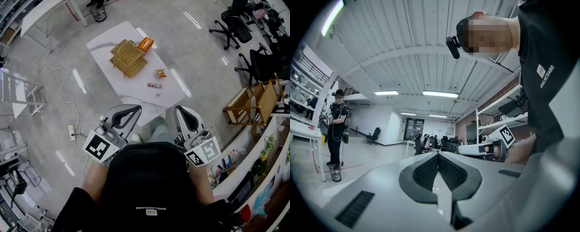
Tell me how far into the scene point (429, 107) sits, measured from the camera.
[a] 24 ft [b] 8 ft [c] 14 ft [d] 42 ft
c

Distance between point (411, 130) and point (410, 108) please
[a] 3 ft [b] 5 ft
b

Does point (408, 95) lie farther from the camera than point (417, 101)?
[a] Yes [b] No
b

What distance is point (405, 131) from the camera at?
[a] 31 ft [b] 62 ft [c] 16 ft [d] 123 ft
c

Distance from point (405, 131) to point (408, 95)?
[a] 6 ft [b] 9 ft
b

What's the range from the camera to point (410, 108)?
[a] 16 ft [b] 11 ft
a

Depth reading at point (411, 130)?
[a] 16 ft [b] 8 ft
a

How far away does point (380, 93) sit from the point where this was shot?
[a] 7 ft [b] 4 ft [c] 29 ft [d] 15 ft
a

